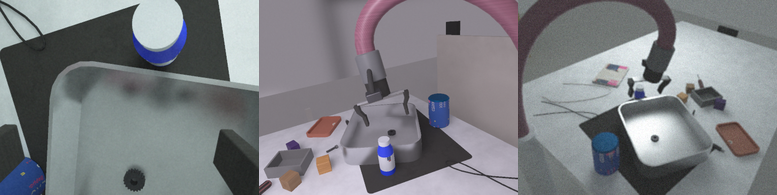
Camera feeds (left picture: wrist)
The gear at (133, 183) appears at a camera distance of 21.6cm.
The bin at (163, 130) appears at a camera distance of 20.1cm.
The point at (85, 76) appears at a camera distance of 20.2cm.
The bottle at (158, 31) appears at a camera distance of 9.2cm.
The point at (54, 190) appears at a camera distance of 19.5cm.
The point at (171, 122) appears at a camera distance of 19.7cm.
